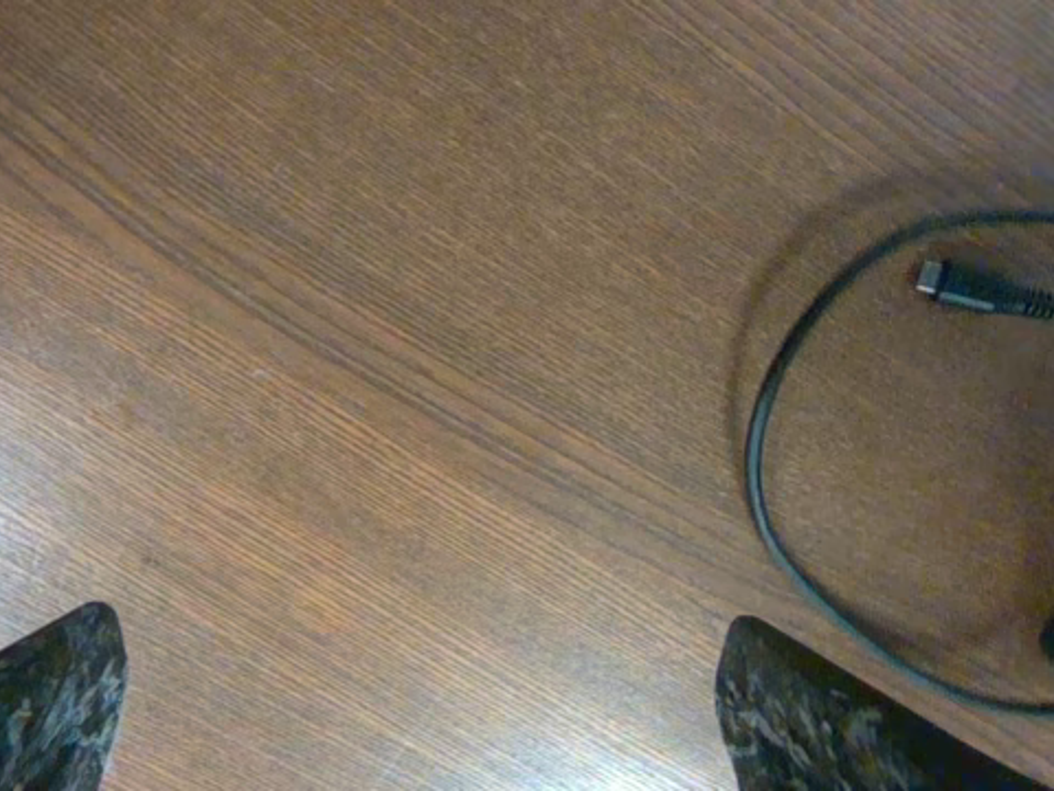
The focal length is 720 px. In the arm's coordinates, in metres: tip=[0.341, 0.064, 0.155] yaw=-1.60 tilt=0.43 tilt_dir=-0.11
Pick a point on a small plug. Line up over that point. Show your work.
Small plug: at (958, 286)
Spot straight below the gripper: (415, 474)
Gap right in the image ~ 0.202 m
Gap up in the image ~ 0.071 m
Image right, in the arm's axes = (cos(yaw), sin(yaw)) = (cos(-1.60), sin(-1.60)) = (-0.029, -1.000)
Image up, in the arm's axes = (-sin(yaw), cos(yaw)) = (1.000, -0.029)
Move = gap right * image right + gap up * image up = 0.202 * (-0.029, -1.000) + 0.071 * (1.000, -0.029) = (0.065, -0.204) m
New position = tip + move = (0.341, 0.064) + (0.065, -0.204) = (0.406, -0.140) m
Length of the move = sqrt(0.065**2 + (-0.204)**2) = 0.214 m
Already lined up (within 0.02 m)? 0.214 >= 0.02, so no
